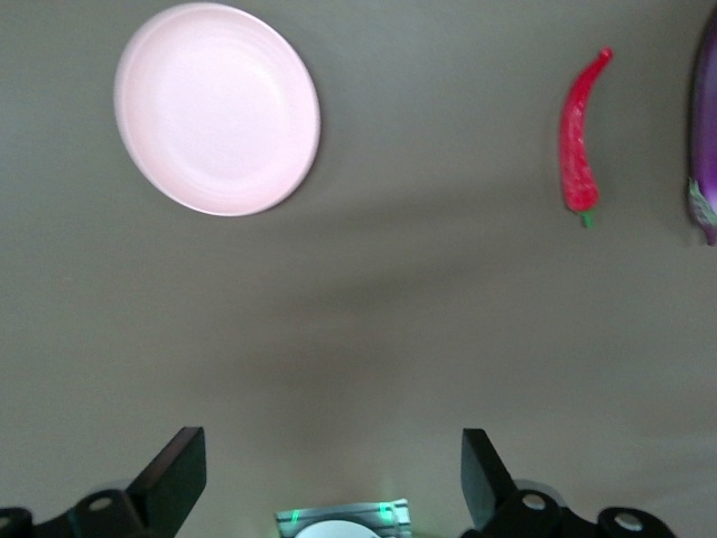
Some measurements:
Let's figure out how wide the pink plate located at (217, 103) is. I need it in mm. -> 208 millimetres
